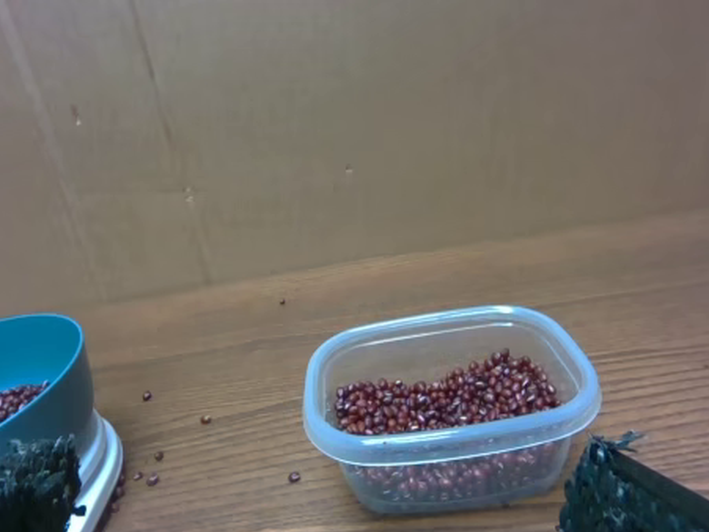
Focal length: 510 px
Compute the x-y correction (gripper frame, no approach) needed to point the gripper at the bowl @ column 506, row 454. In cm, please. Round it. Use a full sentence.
The alignment correction needed for the bowl @ column 506, row 454 in the tool frame is 9 cm to the right and 12 cm down.

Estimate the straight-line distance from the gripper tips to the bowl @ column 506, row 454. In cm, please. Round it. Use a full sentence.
The gap between the jaw tips and the bowl @ column 506, row 454 is about 20 cm.

